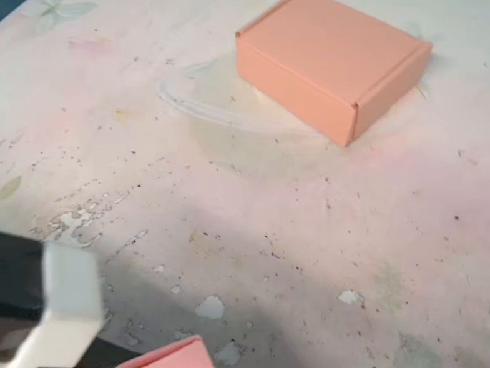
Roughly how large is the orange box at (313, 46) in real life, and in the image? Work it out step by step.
True span ~ 15.6 cm
Edges: (265, 13), (395, 101)
Span in the image = sqrt((395 - 265)**2 + (101 - 13)**2) = 157 px
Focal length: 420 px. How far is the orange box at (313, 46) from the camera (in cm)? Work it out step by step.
Distance from the camera = focal length * true span / span in the image = 420 * 15.6 / 157 = 41.7 cm
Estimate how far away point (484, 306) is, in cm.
29.2
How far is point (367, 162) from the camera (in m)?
0.371
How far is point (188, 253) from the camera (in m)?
0.349
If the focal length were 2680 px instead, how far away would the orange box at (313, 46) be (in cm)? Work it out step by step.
Distance from the camera = focal length * true span / span in the image = 2680 * 15.6 / 157 = 266.3 cm
